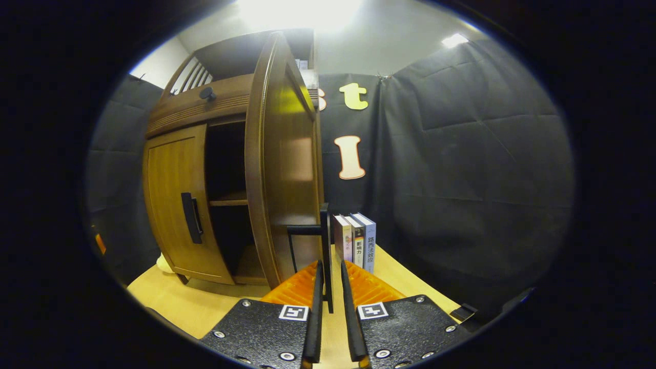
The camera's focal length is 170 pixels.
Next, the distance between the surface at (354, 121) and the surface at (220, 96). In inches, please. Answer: About 36.4 inches apart.
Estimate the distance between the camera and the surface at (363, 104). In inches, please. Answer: The surface at (363, 104) sits about 41.2 inches away.
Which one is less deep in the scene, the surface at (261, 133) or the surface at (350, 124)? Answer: The surface at (261, 133) sits closer.
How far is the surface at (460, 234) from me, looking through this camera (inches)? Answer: Around 20.7 inches.
